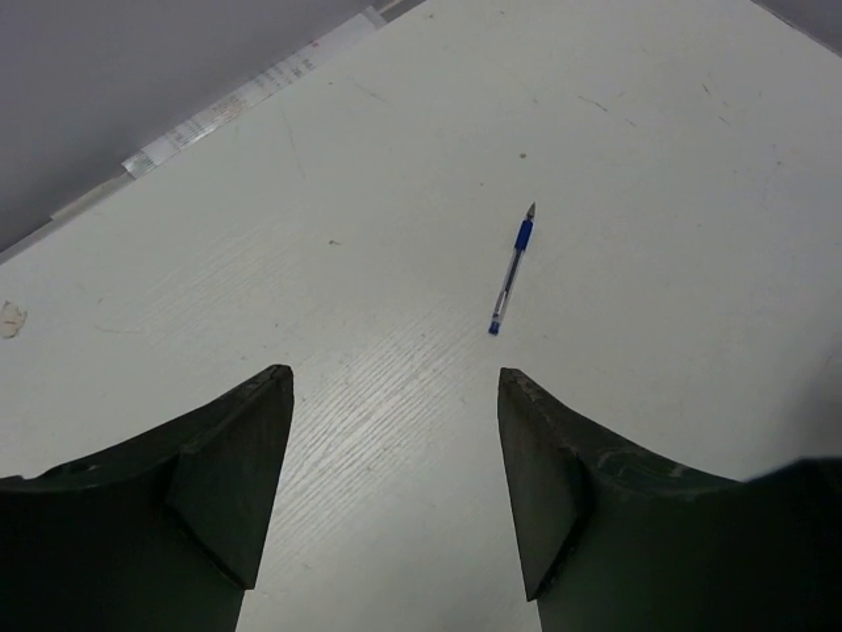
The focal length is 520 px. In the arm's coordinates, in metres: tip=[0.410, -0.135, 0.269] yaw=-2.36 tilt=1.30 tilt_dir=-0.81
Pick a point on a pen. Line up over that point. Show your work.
Pen: at (524, 231)
Where the gripper would land: (382, 483)
Gap right in the picture ≈ 0.123 m
Gap up in the picture ≈ 0.219 m
Picture right, in the arm's axes = (cos(yaw), sin(yaw)) = (cos(-2.36), sin(-2.36)) = (-0.710, -0.704)
Picture up, in the arm's axes = (-sin(yaw), cos(yaw)) = (0.704, -0.710)
Move = gap right × picture right + gap up × picture up = 0.123 × (-0.710, -0.704) + 0.219 × (0.704, -0.710) = (0.067, -0.242) m
Target = tip + move = (0.410, -0.135) + (0.067, -0.242) = (0.477, -0.377) m
Length of the move = √(0.067² + (-0.242)²) = 0.251 m
Lined up to begin with (within 0.02 m)? 0.251 ≥ 0.02, so no
